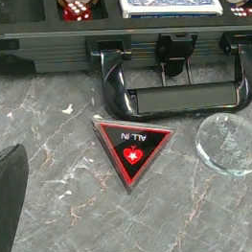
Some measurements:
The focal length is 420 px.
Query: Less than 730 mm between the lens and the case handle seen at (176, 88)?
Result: yes
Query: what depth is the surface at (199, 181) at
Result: 319 mm
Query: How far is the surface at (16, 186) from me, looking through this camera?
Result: 140 mm
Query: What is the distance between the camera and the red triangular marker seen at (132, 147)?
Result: 323 mm
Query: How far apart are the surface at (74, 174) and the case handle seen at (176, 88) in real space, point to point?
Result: 109 mm
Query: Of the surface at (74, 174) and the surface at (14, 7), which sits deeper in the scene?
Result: the surface at (14, 7)
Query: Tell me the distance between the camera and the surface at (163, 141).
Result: 330 mm
